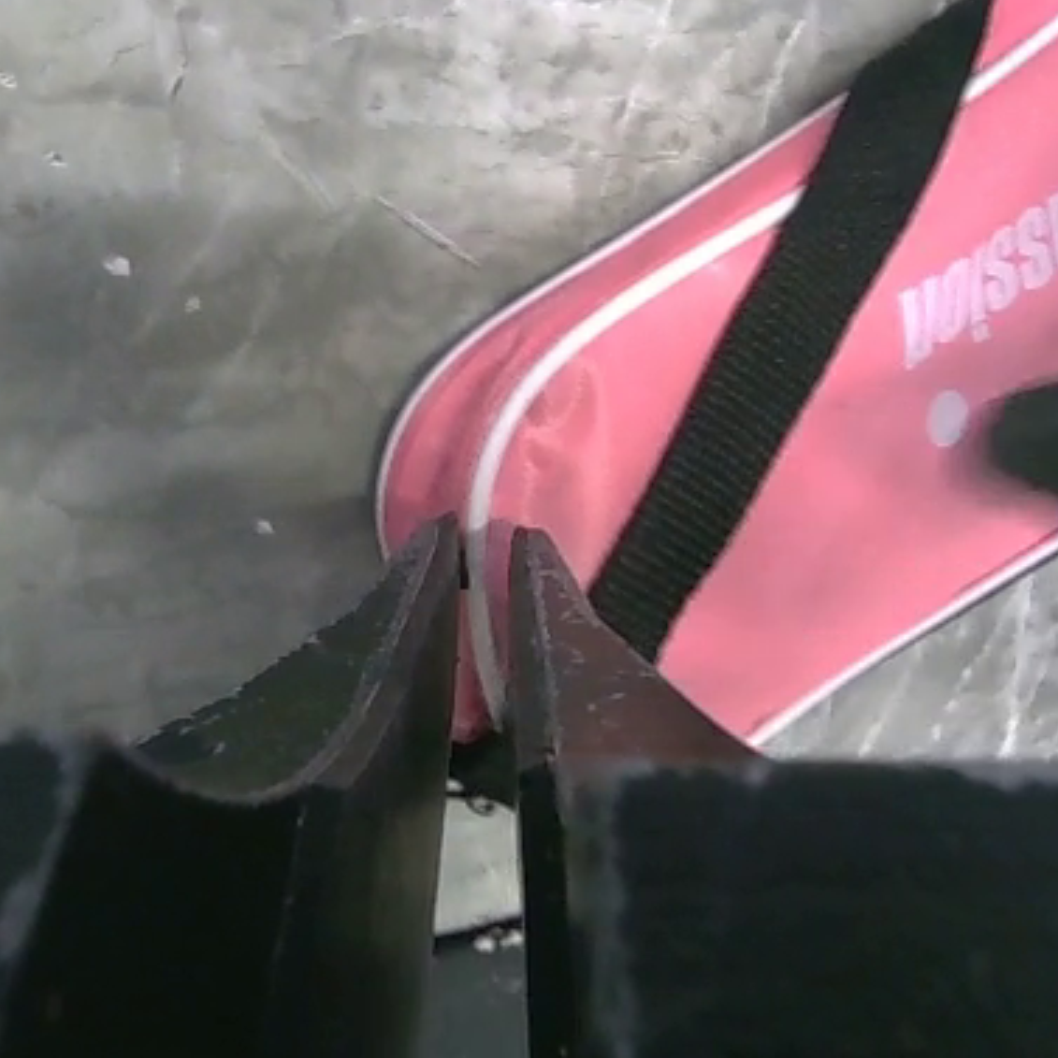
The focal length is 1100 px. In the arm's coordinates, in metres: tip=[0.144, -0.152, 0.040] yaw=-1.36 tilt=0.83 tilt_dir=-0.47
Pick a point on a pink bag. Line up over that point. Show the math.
Pink bag: pixel (736, 408)
Going straight down, the gripper lands at: (475, 541)
Gap right in the picture ~ 0.042 m
Gap up in the picture ~ 0.015 m
Picture right, in the arm's axes = (cos(yaw), sin(yaw)) = (cos(-1.36), sin(-1.36)) = (0.209, -0.978)
Picture up, in the arm's axes = (-sin(yaw), cos(yaw)) = (0.978, 0.209)
Move = gap right * picture right + gap up * picture up = 0.042 * (0.209, -0.978) + 0.015 * (0.978, 0.209) = (0.023, -0.038) m
Target = tip + move = (0.144, -0.152) + (0.023, -0.038) = (0.167, -0.190) m
Distance to move = sqrt(0.023**2 + (-0.038)**2) = 0.044 m
Lined up before the move (within 0.02 m)? 0.044 >= 0.02, so no
